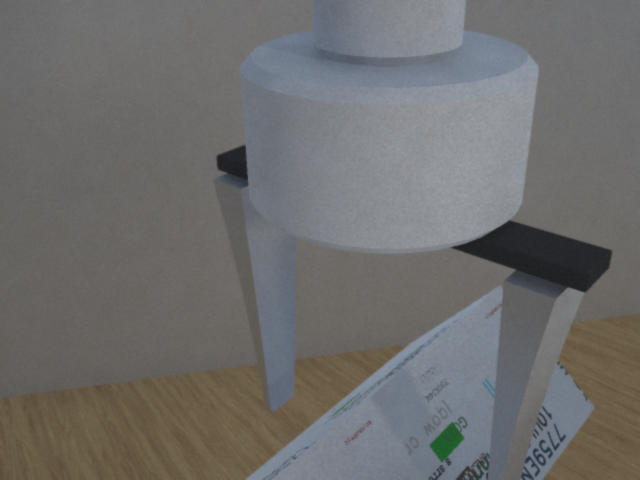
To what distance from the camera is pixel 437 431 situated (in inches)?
10.22

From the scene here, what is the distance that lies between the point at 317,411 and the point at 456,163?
2.378m

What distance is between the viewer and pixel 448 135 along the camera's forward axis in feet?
0.544

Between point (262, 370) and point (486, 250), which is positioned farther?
point (262, 370)

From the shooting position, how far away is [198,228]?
2.658 metres

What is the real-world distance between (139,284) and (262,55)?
2522 mm

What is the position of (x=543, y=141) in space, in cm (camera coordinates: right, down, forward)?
(101.3, -44.7, 317.5)

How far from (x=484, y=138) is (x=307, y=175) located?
4.4cm

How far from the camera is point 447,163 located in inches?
6.66

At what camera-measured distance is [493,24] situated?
295.3 centimetres

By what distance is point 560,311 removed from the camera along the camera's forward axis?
0.184 meters

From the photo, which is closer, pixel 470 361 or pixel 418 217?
pixel 418 217

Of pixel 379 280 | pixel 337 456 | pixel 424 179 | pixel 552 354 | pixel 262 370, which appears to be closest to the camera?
pixel 424 179

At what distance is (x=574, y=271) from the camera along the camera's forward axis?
0.174 m

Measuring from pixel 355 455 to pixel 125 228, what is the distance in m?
2.431

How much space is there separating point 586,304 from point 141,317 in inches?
85.22

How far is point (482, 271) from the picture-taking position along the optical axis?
3198 mm

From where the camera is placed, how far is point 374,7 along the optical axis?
0.171 meters

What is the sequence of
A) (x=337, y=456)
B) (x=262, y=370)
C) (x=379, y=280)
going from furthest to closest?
(x=379, y=280)
(x=262, y=370)
(x=337, y=456)

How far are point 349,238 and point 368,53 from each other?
4.7 cm

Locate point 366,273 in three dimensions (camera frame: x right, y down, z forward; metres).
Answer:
(0.197, 0.142, 2.973)

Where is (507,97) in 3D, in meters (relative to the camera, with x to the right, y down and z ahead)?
(0.045, -0.035, 0.170)
